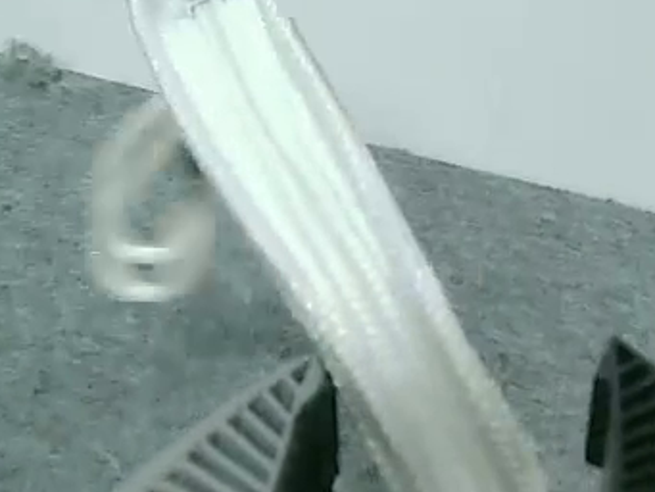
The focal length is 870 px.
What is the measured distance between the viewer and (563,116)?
0.436 meters

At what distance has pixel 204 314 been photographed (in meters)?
0.331

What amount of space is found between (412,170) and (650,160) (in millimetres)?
127

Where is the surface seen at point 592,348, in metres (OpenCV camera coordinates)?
(0.107, 0.042, 0.342)

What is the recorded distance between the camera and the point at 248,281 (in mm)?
348

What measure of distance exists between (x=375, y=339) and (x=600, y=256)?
0.291 meters

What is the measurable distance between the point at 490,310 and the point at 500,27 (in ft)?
0.500

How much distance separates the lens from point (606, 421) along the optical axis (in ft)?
0.354

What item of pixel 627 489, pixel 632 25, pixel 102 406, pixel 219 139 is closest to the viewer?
pixel 627 489

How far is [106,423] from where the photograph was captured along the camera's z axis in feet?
0.942

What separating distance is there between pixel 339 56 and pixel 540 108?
108 millimetres

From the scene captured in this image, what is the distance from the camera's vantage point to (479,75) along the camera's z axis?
437mm

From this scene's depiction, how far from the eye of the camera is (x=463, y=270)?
0.371 meters

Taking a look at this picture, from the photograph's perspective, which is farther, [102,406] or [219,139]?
[102,406]

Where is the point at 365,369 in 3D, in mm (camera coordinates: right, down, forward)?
(6, 18, 124)

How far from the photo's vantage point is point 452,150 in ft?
1.502

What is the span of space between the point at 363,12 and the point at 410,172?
0.085 meters

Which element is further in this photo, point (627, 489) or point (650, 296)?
point (650, 296)

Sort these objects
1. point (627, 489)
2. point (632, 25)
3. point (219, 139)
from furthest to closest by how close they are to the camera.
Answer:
1. point (632, 25)
2. point (219, 139)
3. point (627, 489)

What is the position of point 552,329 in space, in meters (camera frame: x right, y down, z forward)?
(0.092, 0.034, 0.348)

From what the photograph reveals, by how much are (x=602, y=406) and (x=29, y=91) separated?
0.371m

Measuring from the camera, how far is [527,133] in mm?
445
